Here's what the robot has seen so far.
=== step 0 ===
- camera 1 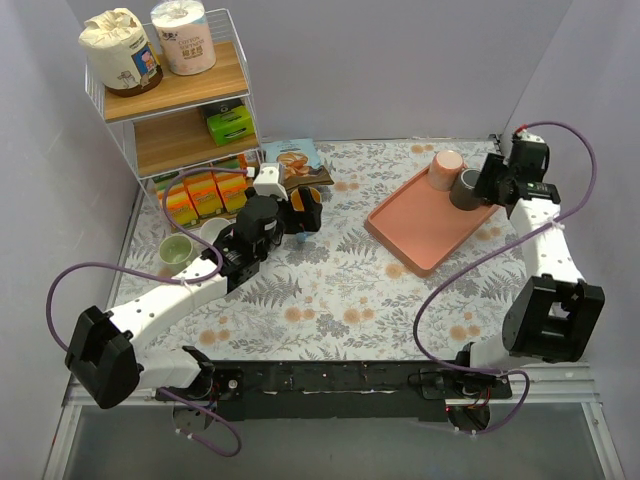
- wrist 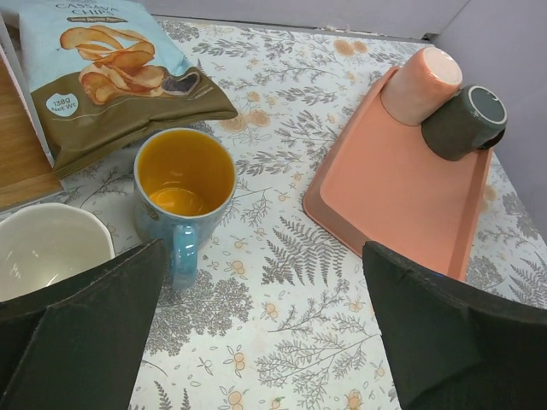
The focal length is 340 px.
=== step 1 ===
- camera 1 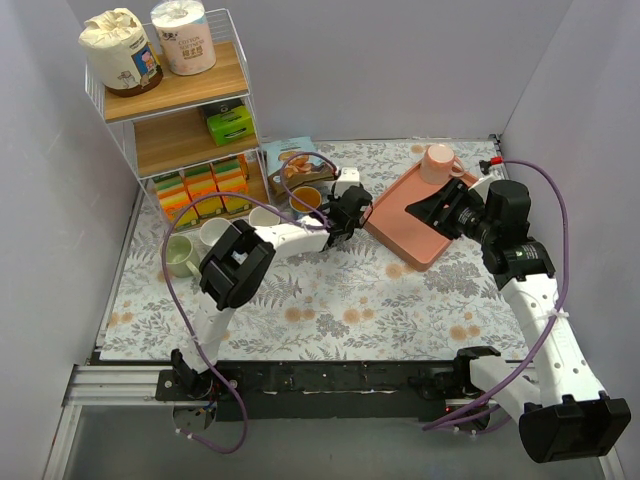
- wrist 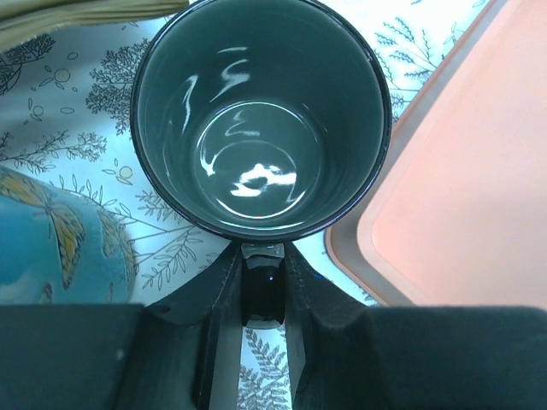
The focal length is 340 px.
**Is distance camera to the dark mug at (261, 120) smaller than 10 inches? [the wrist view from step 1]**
Yes

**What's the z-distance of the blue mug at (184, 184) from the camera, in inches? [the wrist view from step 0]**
Approx. 14.4 inches

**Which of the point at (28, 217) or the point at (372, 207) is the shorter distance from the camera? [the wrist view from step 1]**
The point at (28, 217)

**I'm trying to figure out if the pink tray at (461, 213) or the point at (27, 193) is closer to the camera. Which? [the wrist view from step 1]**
The point at (27, 193)

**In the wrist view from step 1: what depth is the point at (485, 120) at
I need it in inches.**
Approx. 7.9 inches

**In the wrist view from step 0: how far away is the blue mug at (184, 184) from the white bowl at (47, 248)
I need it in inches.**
Approx. 6.0 inches

